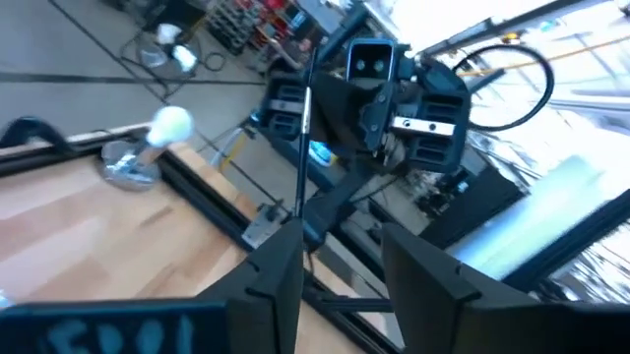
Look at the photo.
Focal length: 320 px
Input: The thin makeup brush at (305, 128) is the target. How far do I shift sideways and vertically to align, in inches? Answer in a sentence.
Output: The sideways and vertical offset from the gripper's axis to the thin makeup brush at (305, 128) is 0.8 inches left and 0.3 inches up.
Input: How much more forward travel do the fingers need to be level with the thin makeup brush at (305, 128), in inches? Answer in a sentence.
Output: The approach-axis offset between the TCP and the thin makeup brush at (305, 128) is 6.1 inches.
